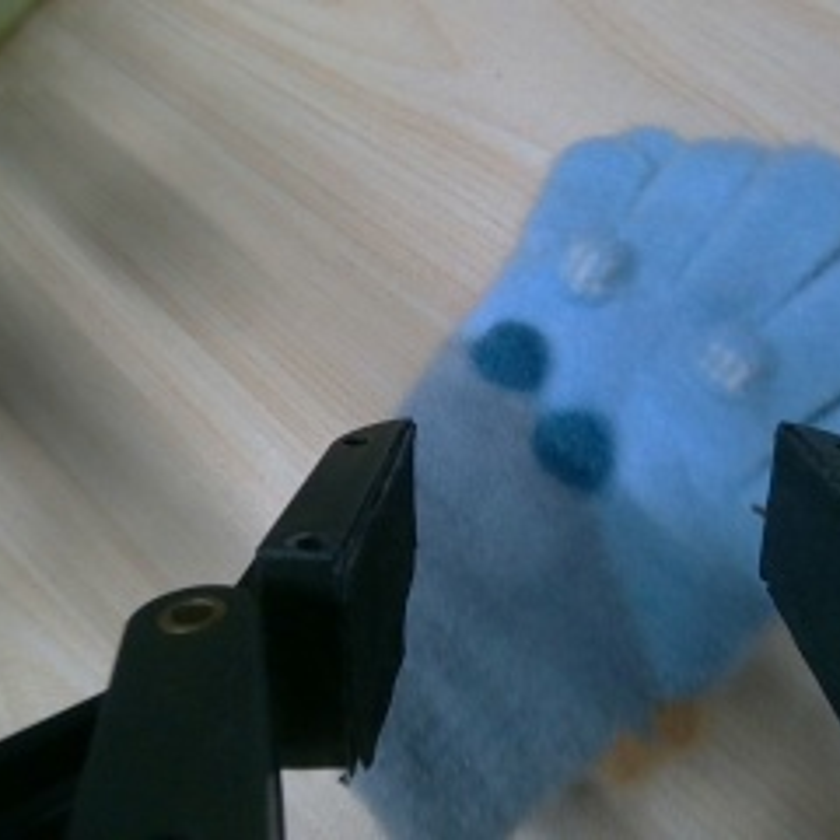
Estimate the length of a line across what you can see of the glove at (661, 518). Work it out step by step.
Physical size ~ 11.4 cm
Edge pixels: (636, 728), (708, 141)
Apparent size = sqrt((708 - 636)**2 + (728 - 141)**2) = 591 px
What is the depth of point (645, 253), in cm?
14.4
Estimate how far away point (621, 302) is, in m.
0.14
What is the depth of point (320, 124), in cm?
18.6
